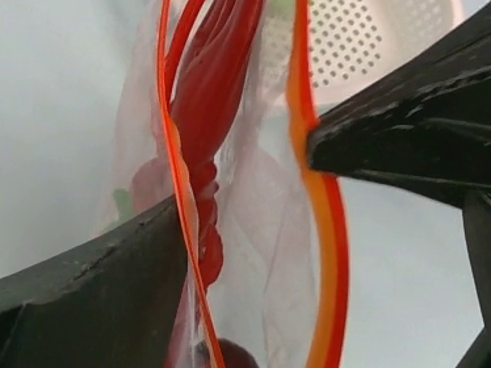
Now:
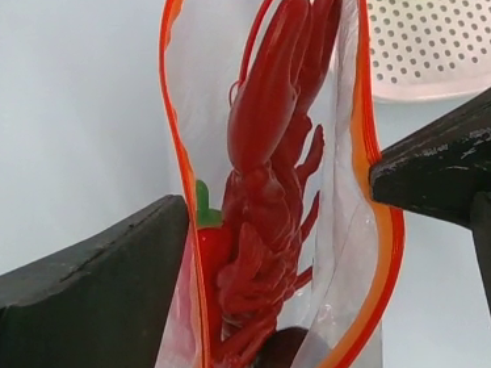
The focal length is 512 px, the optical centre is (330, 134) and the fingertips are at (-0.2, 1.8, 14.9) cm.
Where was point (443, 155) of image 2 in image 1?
[391, 114]
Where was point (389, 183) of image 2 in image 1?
[331, 148]
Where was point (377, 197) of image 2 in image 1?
[316, 165]
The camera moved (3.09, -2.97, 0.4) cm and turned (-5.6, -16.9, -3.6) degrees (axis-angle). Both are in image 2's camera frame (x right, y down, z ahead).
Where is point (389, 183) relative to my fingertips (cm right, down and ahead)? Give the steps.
Same point in image 1: (331, 148)
Lens distortion: small
Without the rotation = (331, 148) rotated by (5.6, 16.9, 3.6) degrees = (488, 102)
Shift in x = 488 - 389 = 99 px
Pixels from centre = 488 - 330 = 158 px
Depth = (focal length * move right - pixels from centre * move ahead) / shift = (512 * 3.09 - 158 * 0.4) / 99 = (1582.08 - 63.2) / 99 = 1518.88 / 99 = 15.3 cm
Right of the camera = (x - centre x) * depth / focal length = (389 - 330) * 15.3 / 512 = 1.8 cm
Down from the camera = (y - centre y) * depth / focal length = (183 - 134) * 15.3 / 512 = 1.5 cm
Offset = (right, down, depth) - fingertips = (1.8, 1.5, 15.3) - (-0.2, 1.8, 14.9) = (2.0, -0.3, 0.4) cm
Between the fingers? maybe
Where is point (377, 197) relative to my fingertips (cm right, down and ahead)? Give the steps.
Same point in image 1: (316, 165)
Lens distortion: small
Without the rotation = (316, 165) rotated by (5.6, 16.9, 3.6) degrees = (470, 119)
Shift in x = 470 - 377 = 93 px
Pixels from centre = 470 - 330 = 140 px
Depth = (focal length * move right - pixels from centre * move ahead) / shift = (512 * 3.09 - 140 * 0.4) / 93 = (1582.08 - 56) / 93 = 1526.08 / 93 = 16.4 cm
Right of the camera = (x - centre x) * depth / focal length = (377 - 330) * 16.4 / 512 = 1.5 cm
Down from the camera = (y - centre y) * depth / focal length = (197 - 134) * 16.4 / 512 = 2.0 cm
Offset = (right, down, depth) - fingertips = (1.5, 2.0, 16.4) - (-0.2, 1.8, 14.9) = (1.7, 0.2, 1.5) cm
Between the fingers? maybe
